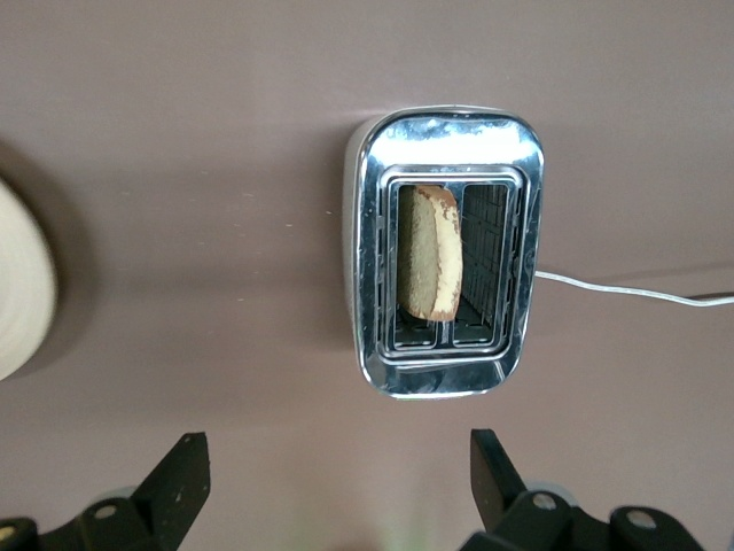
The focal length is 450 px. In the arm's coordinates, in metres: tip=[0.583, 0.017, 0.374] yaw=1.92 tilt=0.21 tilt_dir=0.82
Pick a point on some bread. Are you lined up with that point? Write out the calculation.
Bread: at (429, 234)
Spot straight below the gripper: (326, 233)
Offset right in the picture ≈ 0.078 m
Offset up in the picture ≈ 0.035 m
Picture right, in the arm's axes = (cos(yaw), sin(yaw)) = (cos(1.92), sin(1.92)) = (-0.342, 0.940)
Picture up, in the arm's axes = (-sin(yaw), cos(yaw)) = (-0.940, -0.342)
Move = offset right × picture right + offset up × picture up = 0.078 × (-0.342, 0.940) + 0.035 × (-0.940, -0.342) = (-0.060, 0.061) m
New position = tip + move = (0.583, 0.017) + (-0.060, 0.061) = (0.523, 0.078) m
Distance to move = √((-0.060)² + 0.061²) = 0.086 m
Lined up (within 0.02 m)? 0.086 ≥ 0.02, so no
